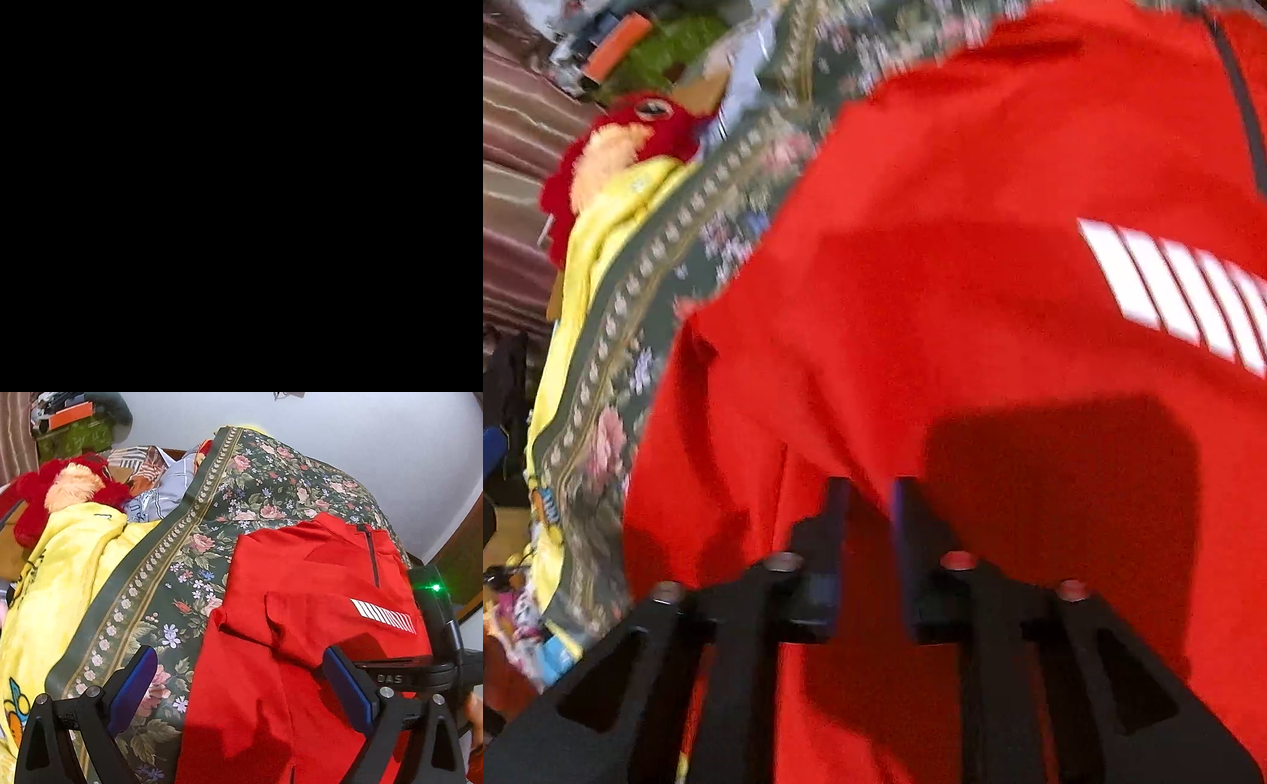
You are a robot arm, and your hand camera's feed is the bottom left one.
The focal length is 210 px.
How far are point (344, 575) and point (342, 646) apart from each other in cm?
12.7

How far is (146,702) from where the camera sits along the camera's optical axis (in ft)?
0.500

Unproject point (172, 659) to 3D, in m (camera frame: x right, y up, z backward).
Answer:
(-0.068, -0.070, -0.193)

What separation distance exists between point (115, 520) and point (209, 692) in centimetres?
30.7

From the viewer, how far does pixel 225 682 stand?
193mm

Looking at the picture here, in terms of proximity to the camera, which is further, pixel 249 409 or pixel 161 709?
pixel 249 409

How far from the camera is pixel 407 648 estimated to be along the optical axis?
0.830 ft

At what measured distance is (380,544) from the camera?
1.218ft

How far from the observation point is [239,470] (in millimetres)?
451

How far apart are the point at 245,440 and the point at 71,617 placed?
0.585 m

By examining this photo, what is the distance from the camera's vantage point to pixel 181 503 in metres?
0.410

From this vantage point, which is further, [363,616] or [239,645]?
[363,616]

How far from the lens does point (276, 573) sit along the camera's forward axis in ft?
1.026

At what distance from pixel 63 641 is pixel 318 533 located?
1.435 ft

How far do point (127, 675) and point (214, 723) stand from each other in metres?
0.123

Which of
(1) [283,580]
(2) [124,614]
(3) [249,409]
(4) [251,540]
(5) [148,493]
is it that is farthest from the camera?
(3) [249,409]

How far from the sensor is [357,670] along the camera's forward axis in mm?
81

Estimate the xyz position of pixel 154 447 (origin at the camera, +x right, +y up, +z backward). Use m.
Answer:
(-0.361, 0.589, -0.681)

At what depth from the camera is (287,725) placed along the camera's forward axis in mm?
178

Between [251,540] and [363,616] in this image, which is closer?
[363,616]

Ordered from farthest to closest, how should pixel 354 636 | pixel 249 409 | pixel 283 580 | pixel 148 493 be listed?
pixel 249 409 > pixel 148 493 > pixel 283 580 > pixel 354 636

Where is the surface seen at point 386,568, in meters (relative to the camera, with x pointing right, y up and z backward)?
(0.289, 0.040, -0.348)

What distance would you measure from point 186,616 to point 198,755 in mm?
156
